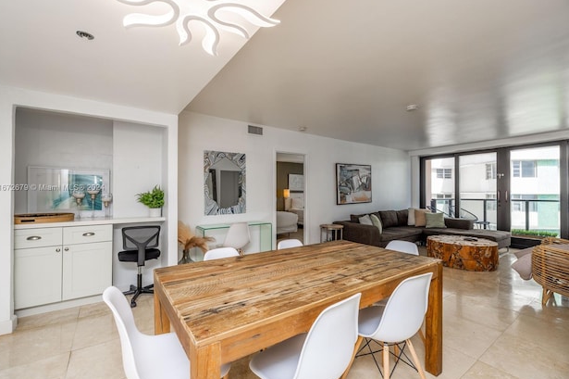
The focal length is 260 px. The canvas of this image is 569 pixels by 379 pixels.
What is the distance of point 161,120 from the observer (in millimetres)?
3180

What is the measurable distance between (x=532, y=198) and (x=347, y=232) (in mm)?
4161

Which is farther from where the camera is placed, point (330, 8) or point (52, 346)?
point (52, 346)

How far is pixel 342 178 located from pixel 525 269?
3.41 metres

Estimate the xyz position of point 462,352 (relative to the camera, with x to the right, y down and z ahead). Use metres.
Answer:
(1.44, 1.32, 2.09)

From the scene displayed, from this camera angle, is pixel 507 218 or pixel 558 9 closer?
pixel 558 9

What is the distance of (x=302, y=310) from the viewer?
1.12 m

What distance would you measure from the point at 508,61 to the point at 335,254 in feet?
7.85

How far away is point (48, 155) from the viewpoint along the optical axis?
3.08 meters

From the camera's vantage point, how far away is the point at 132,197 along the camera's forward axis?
11.4 feet

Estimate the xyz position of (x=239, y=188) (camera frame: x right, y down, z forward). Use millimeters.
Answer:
(-777, -18, 4372)

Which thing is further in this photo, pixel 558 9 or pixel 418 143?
pixel 418 143

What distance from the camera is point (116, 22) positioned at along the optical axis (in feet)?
5.00

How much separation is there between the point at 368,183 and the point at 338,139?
1.52 meters

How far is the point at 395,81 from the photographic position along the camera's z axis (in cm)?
275

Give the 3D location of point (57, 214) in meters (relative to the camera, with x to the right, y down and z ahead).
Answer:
(-2.61, 0.29, 2.92)

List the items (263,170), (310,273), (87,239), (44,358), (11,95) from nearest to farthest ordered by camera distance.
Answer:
1. (310,273)
2. (44,358)
3. (11,95)
4. (87,239)
5. (263,170)

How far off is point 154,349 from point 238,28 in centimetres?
176

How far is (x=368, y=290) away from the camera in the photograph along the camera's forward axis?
1.43 m

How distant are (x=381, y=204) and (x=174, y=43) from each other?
20.8 feet

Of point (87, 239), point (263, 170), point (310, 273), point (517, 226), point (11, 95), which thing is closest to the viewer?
point (310, 273)

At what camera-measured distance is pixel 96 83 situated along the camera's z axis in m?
2.35

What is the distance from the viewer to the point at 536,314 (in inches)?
108
